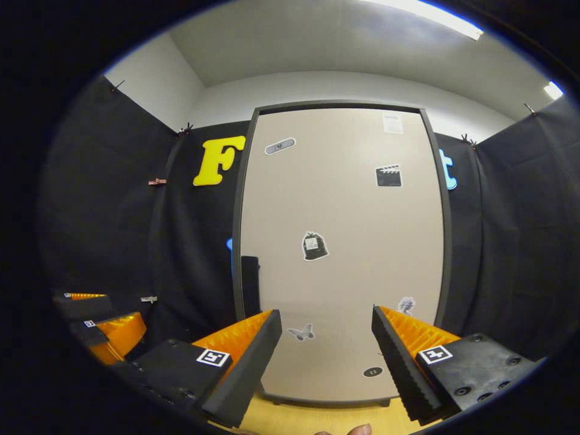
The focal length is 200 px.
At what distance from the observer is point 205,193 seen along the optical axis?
0.87m

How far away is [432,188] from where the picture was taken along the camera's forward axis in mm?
233

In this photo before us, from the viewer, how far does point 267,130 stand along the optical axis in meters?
0.31

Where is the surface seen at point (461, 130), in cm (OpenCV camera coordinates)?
(108.7, -68.5, 77.1)

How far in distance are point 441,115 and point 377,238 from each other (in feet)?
4.41

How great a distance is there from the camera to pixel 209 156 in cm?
88.3

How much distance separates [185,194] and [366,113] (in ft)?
2.91

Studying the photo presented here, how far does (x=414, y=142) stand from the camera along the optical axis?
250mm

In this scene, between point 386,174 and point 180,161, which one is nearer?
point 386,174

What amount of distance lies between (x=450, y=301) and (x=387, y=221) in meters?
0.87

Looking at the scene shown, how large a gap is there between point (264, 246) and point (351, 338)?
0.678ft

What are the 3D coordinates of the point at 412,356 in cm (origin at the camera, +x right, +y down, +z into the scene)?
(5.7, 8.0, 5.7)

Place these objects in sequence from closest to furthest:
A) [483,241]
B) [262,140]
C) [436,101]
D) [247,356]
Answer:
1. [247,356]
2. [262,140]
3. [483,241]
4. [436,101]

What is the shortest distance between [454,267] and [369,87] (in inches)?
54.57

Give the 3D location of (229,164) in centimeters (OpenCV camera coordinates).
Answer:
(-29.4, -28.3, 86.9)

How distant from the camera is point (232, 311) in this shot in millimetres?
812

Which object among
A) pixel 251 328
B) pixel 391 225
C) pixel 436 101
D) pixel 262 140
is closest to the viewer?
pixel 251 328

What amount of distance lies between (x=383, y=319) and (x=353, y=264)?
142 mm

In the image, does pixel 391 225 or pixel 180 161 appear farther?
pixel 180 161

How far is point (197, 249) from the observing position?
0.83 meters

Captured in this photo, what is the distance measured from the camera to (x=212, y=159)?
34.72 inches

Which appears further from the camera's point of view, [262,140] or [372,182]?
[262,140]

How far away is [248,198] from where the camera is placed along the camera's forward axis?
294 millimetres
